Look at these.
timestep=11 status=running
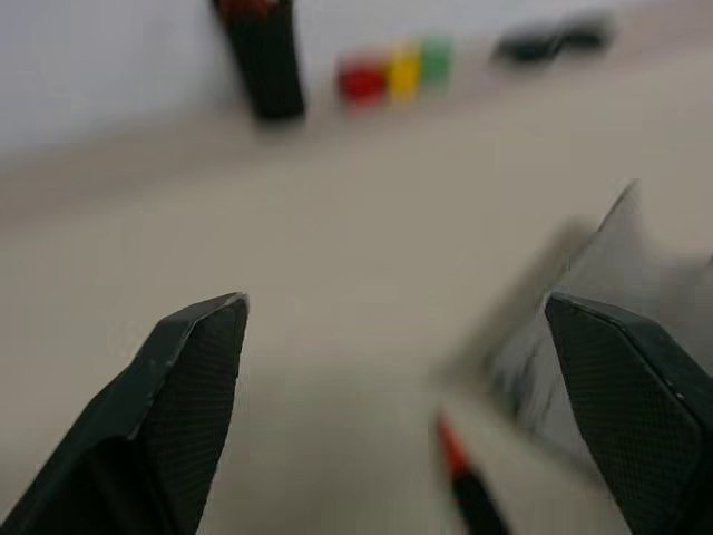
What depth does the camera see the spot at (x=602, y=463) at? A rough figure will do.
It's 8 centimetres away.

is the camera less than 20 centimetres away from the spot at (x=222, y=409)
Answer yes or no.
yes

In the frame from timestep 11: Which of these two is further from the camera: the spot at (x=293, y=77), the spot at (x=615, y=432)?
Probably the spot at (x=293, y=77).

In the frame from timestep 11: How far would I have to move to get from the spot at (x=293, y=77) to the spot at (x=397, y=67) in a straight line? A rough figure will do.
Straight line: 12 centimetres.

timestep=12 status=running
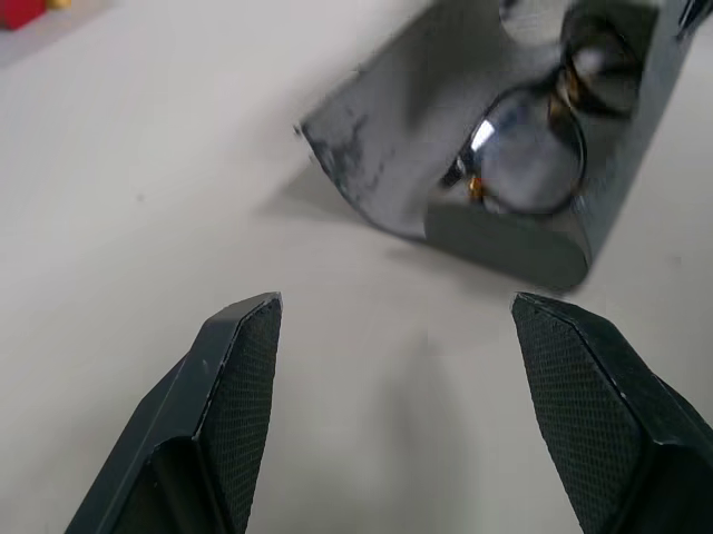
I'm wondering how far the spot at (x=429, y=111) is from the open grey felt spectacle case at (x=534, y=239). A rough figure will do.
Roughly 10 centimetres.

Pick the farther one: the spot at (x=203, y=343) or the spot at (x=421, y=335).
The spot at (x=421, y=335) is farther.

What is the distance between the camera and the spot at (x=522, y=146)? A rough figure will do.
18 centimetres or so.

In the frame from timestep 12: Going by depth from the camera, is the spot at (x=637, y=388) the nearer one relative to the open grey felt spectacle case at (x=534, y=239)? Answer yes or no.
yes

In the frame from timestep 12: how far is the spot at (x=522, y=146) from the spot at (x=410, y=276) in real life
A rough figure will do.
They're about 7 centimetres apart.

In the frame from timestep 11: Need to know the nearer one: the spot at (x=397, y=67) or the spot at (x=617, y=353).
The closer one is the spot at (x=617, y=353).

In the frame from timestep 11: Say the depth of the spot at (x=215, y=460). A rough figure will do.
The camera is 8 centimetres from the spot at (x=215, y=460).

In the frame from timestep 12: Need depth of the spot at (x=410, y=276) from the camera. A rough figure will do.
The depth is 16 centimetres.

